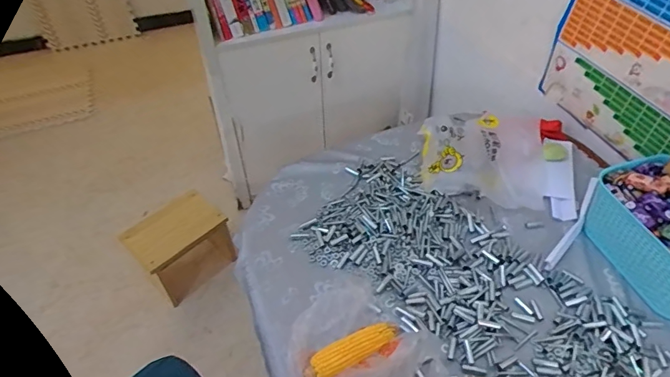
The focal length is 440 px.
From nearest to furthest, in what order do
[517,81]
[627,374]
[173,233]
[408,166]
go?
[627,374]
[408,166]
[517,81]
[173,233]

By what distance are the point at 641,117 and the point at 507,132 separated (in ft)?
0.902

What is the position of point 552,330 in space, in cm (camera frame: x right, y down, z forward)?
(38.1, 24.9, 76.4)

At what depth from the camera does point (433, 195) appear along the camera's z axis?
98.1 centimetres

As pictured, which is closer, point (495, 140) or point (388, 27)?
point (495, 140)

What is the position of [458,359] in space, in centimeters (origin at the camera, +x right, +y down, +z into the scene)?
(21.1, 29.0, 74.1)

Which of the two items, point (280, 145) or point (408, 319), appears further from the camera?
point (280, 145)

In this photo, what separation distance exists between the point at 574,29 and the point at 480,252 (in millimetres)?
613

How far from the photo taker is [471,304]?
31.31 inches

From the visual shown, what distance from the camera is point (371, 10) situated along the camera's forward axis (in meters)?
1.633

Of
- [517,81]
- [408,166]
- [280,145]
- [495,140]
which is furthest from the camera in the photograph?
[280,145]

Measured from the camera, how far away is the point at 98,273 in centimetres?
167.8

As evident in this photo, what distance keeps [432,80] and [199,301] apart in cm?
124.5

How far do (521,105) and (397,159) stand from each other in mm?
478

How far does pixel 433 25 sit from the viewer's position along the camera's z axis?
1608 mm

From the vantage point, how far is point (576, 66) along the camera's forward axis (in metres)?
1.078

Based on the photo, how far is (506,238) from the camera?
35.87 inches

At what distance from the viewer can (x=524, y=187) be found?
3.245 feet

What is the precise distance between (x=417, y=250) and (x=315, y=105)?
1006mm

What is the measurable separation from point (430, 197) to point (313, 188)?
10.66 inches

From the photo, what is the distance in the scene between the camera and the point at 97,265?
5.519 ft

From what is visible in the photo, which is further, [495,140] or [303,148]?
[303,148]

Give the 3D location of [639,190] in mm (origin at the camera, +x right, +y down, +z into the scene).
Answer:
(561, 3, 803)
